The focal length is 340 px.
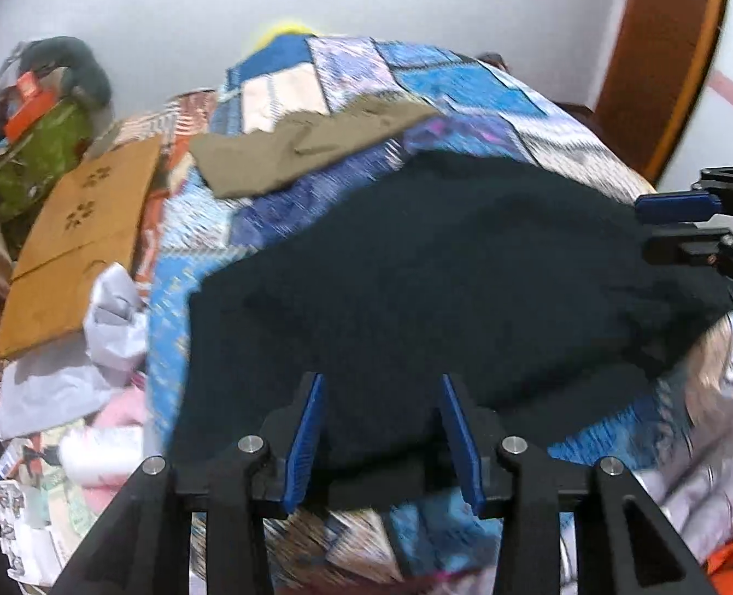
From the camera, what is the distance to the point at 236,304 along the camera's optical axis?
22.5 cm

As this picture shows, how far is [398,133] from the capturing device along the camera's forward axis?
37.5cm

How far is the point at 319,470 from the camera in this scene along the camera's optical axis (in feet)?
0.49

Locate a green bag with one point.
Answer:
(40, 163)

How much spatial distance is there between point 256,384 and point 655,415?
0.25 meters

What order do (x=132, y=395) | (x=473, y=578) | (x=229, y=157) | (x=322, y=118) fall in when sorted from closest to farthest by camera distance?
(x=473, y=578)
(x=132, y=395)
(x=229, y=157)
(x=322, y=118)

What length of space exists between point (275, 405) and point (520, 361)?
13.1cm

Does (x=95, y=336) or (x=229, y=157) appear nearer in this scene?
(x=95, y=336)

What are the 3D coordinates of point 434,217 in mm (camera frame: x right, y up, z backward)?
(47, 55, -222)

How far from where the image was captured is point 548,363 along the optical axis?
152 millimetres

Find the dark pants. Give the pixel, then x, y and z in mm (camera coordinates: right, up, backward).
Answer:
[436, 283], at (41, 8, -191)

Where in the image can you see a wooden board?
(81, 251)

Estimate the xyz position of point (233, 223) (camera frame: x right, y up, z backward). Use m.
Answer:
(-0.137, 0.075, -0.319)

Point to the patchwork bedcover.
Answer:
(469,92)

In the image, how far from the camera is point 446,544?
0.433ft

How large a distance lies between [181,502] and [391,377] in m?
0.12

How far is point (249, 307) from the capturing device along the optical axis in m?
0.22

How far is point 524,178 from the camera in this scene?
24.9cm

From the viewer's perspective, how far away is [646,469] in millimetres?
133

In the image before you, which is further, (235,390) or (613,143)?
(613,143)

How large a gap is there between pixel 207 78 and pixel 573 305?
165.8 cm
